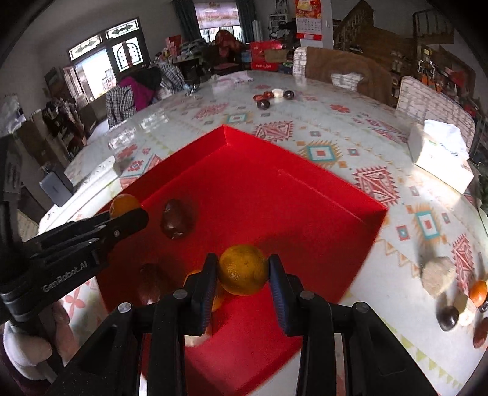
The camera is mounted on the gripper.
Give your best guess for how wide the dark reddish fruit is. Measure in centimetres.
Answer: 3.1 cm
So how far away from us is the patterned table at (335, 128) in this picture? Measure in centimetres.
Answer: 28.5 cm
